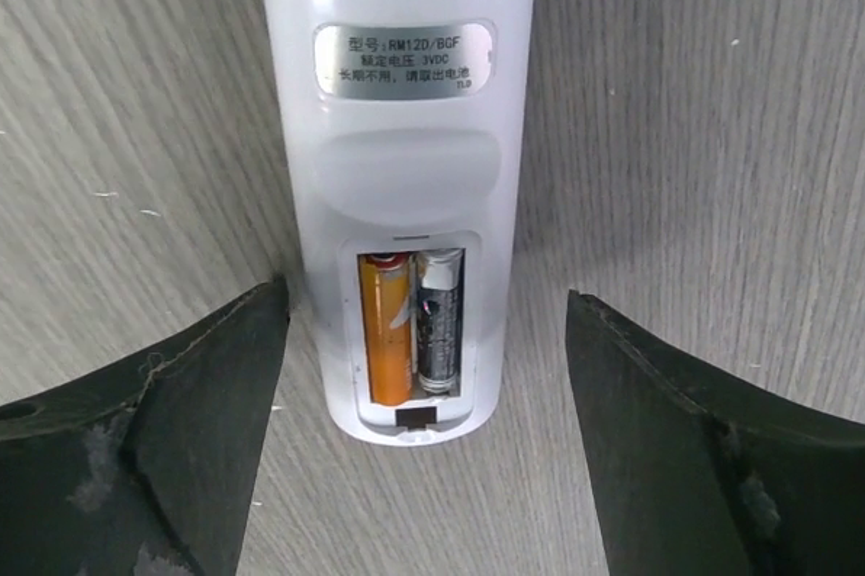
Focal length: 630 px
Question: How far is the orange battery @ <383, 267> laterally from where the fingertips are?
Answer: left 0.007 meters

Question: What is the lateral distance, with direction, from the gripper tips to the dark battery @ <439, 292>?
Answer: right 0.004 meters

